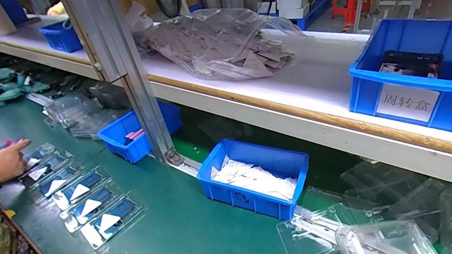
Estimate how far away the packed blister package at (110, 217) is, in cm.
54.9
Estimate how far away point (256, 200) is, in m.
0.515
